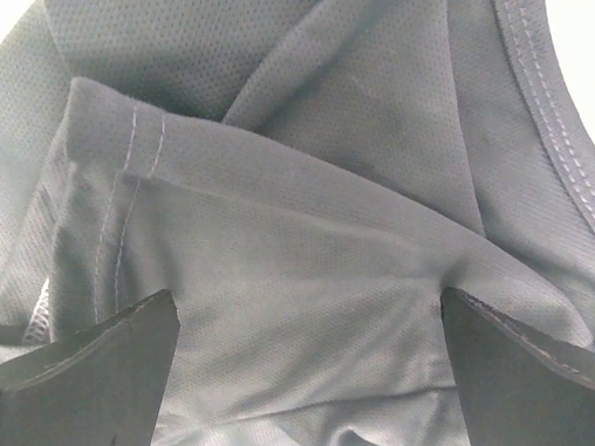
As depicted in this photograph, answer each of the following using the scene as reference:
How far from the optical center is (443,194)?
5.28 inches

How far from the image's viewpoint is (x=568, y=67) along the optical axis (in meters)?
0.13

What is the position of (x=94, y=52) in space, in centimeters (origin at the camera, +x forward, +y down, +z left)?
(11.8, -4.3, 5.2)

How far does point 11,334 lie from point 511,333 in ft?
0.52

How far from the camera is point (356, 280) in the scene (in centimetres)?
14.5

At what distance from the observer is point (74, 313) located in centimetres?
14.6

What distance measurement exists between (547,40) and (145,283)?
0.460ft

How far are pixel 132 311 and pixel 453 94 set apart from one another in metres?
0.10

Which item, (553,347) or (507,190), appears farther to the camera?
(507,190)

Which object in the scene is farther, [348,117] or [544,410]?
[348,117]

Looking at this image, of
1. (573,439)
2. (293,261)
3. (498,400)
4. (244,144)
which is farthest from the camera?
(293,261)

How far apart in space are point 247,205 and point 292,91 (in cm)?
3.5

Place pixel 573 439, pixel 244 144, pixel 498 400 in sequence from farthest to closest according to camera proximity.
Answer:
pixel 244 144
pixel 498 400
pixel 573 439

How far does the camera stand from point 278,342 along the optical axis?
0.16 m

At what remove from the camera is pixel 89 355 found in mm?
91

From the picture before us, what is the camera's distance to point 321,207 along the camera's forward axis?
130 millimetres

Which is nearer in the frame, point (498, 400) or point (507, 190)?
point (498, 400)

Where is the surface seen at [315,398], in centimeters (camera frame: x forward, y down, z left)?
(16.5, 6.6, -0.7)

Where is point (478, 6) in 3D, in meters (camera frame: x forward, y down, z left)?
(0.120, -0.058, -0.048)

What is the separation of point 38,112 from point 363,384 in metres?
0.14

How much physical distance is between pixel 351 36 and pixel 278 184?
0.04 meters

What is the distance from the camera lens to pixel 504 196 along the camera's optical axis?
0.14 metres

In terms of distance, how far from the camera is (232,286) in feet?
0.49
